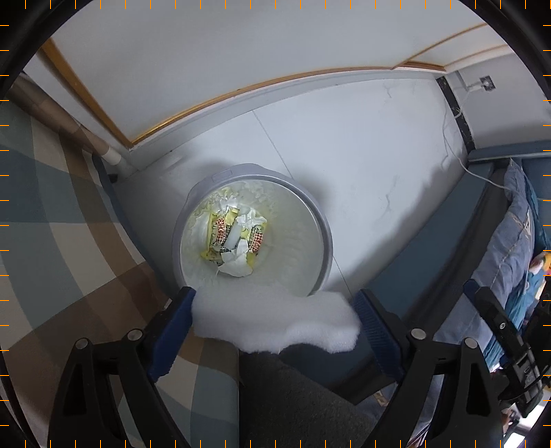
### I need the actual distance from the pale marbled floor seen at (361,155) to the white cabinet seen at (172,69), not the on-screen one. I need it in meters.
0.550

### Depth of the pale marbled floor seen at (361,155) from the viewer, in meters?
0.568

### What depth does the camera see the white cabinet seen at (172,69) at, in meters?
0.177

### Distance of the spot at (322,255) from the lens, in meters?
0.283

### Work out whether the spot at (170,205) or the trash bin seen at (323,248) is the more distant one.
spot at (170,205)

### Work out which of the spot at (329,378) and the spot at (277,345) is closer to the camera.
spot at (277,345)

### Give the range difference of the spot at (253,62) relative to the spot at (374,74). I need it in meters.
-0.256

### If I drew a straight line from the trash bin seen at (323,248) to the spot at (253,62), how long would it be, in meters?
0.311

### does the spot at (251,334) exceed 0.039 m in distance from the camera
yes

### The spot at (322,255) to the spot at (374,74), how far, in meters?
0.680

